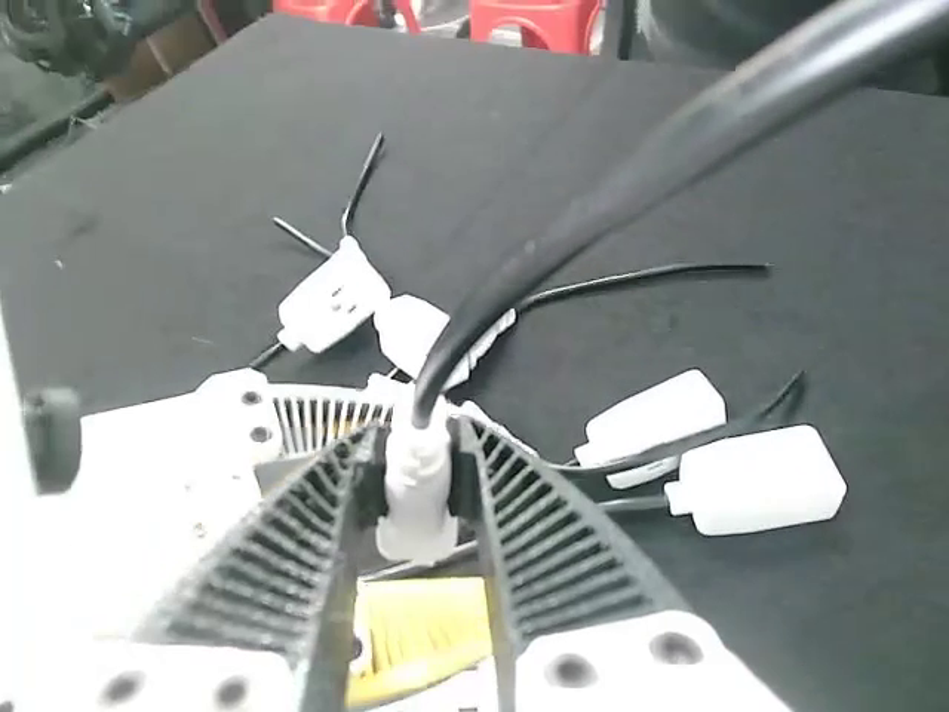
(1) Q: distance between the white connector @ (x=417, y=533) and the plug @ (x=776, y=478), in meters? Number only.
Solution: 0.166
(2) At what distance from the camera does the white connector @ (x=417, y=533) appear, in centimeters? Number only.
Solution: 12.6
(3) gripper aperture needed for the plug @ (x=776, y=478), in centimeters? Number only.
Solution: 3.3
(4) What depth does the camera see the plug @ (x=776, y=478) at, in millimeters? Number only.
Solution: 241
